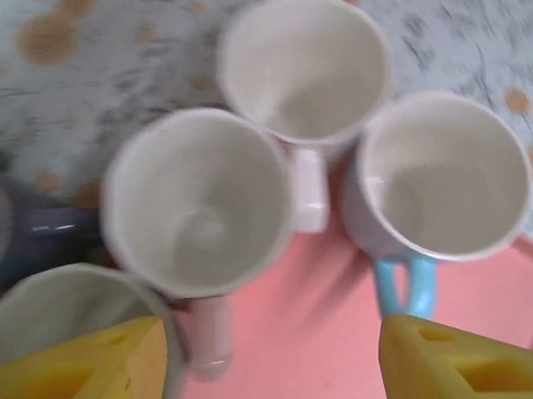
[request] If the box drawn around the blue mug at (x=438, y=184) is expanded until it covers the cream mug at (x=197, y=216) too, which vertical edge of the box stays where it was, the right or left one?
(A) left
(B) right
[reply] (B) right
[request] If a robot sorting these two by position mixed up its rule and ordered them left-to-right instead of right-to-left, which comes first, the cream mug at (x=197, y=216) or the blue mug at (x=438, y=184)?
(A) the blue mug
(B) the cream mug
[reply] (B) the cream mug
